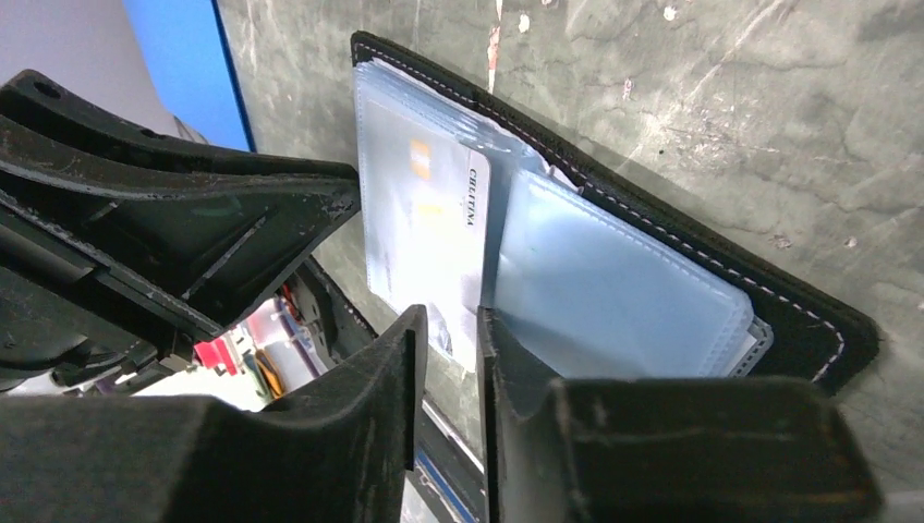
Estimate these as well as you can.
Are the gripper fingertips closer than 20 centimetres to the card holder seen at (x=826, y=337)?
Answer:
Yes.
